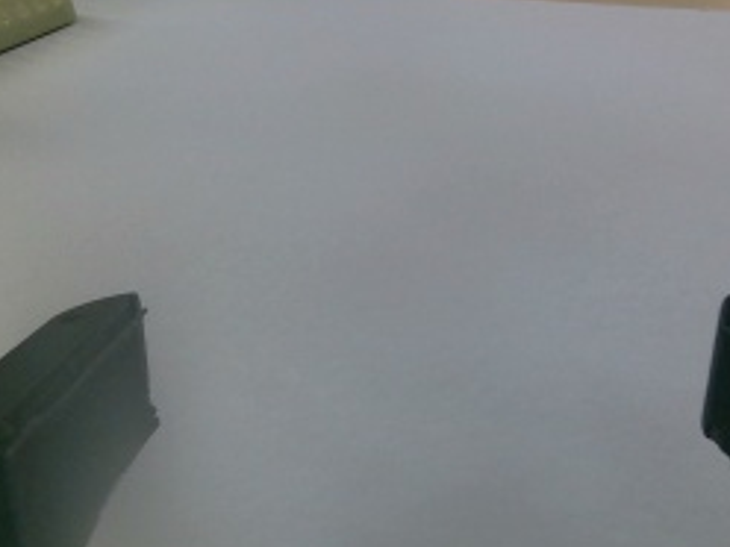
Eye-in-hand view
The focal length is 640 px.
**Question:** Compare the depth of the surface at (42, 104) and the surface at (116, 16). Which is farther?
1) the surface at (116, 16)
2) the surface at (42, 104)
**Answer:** 1

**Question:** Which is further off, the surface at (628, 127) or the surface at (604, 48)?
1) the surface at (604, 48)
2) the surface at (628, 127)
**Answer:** 1

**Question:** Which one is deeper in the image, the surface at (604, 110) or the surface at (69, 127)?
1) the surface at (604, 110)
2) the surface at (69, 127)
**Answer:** 2

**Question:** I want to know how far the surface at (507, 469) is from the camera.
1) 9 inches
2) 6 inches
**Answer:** 2

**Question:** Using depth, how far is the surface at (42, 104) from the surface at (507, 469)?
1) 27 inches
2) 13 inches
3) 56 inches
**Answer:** 2

